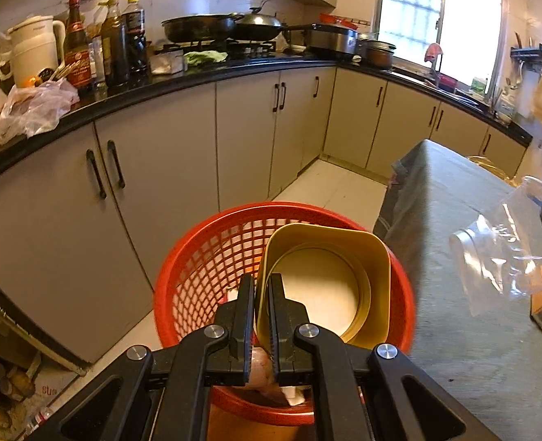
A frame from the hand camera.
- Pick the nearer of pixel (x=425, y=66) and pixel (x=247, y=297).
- Pixel (x=247, y=297).
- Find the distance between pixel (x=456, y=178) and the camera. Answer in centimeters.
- 38.9 cm.
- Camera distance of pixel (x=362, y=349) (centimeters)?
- 7.2 cm.
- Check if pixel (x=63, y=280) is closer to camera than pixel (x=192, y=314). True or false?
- False.
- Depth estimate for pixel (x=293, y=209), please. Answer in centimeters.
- 26.3 cm.
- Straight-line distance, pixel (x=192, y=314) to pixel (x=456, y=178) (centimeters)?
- 50.0 cm.
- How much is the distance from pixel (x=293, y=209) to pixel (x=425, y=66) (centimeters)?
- 212.4 cm.
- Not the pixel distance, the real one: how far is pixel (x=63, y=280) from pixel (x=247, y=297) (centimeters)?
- 64.1 cm.
